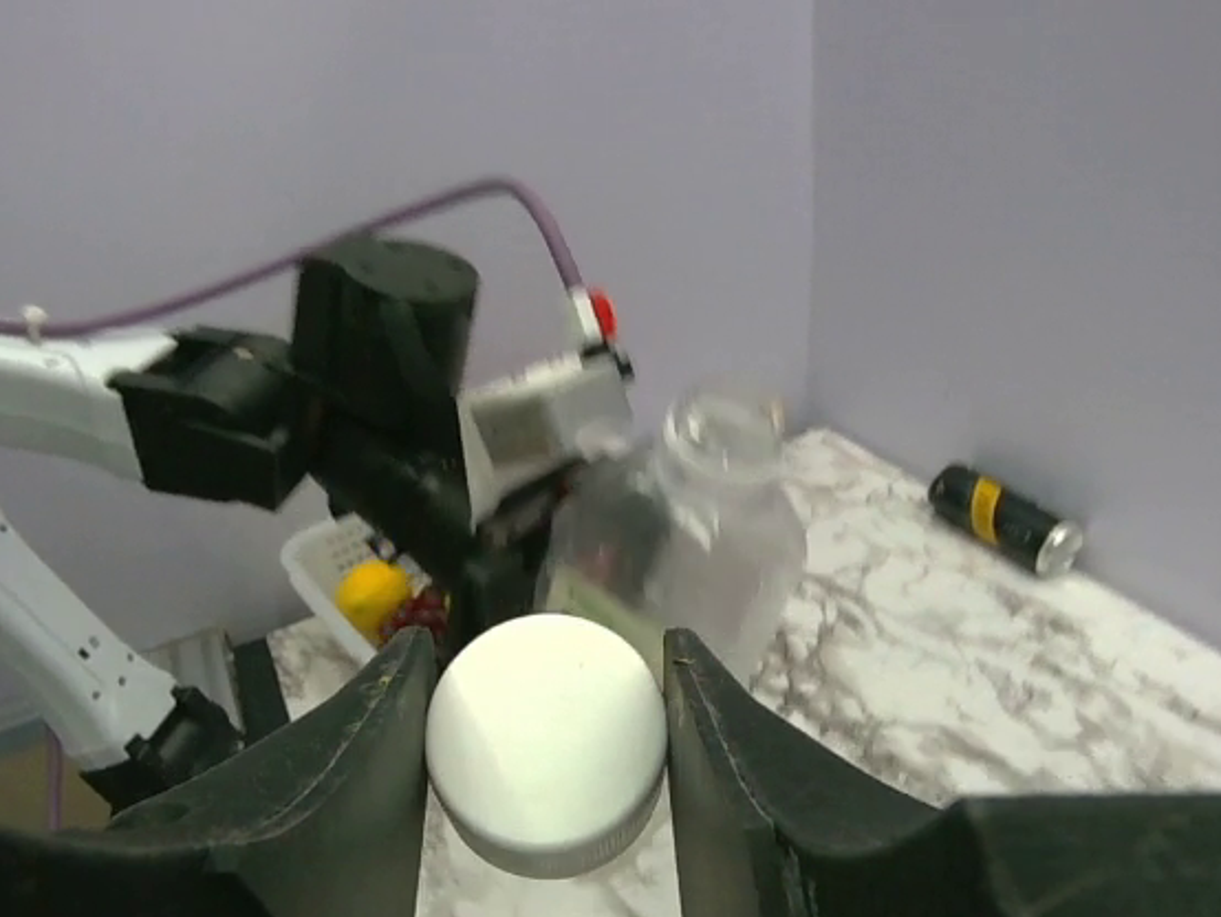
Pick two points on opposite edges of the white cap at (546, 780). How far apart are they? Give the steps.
Physical size ≈ 4.1 cm
Edges: (546, 613), (546, 876)
Apparent size = 876 − 613 = 263 px
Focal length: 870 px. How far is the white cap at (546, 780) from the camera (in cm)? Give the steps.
Distance from the camera = focal length × physical size ÷ apparent size = 870 × 4.1 ÷ 263 = 13.6 cm
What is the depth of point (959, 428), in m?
0.894
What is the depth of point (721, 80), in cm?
85.8
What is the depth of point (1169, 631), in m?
0.732
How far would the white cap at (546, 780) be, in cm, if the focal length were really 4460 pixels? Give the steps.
Distance from the camera = focal length × physical size ÷ apparent size = 4460 × 4.1 ÷ 263 = 69.5 cm
